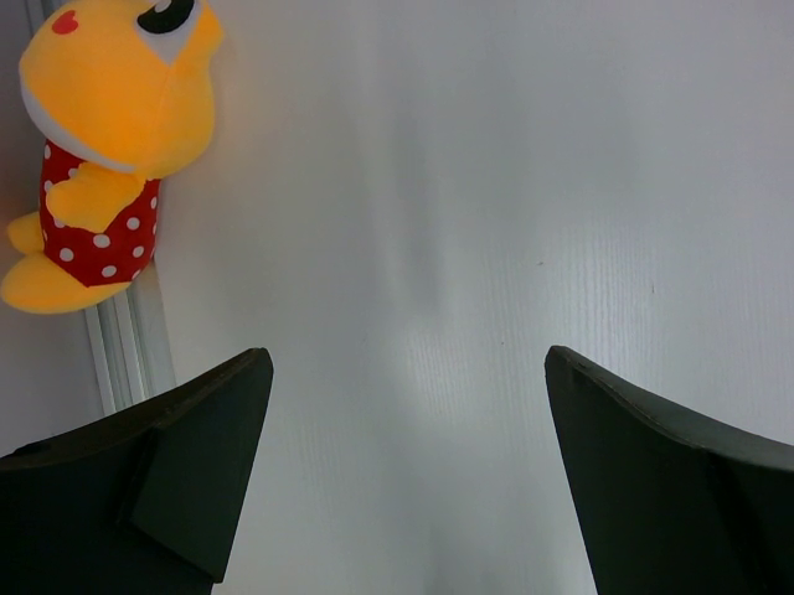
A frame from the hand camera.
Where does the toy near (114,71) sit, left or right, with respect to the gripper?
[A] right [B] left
[B]
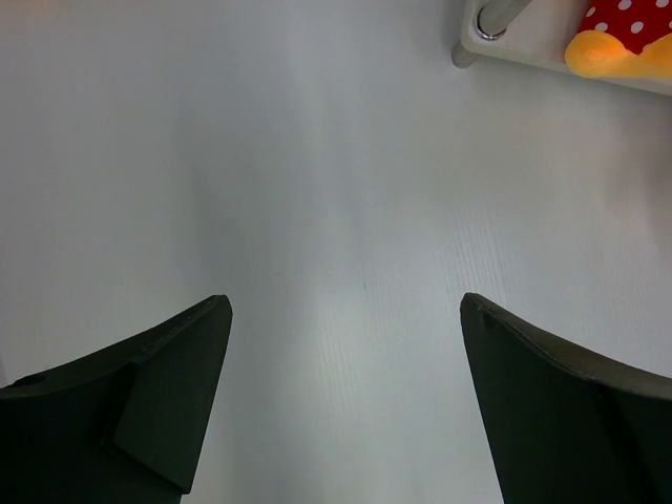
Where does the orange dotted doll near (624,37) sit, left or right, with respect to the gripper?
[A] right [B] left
[A]
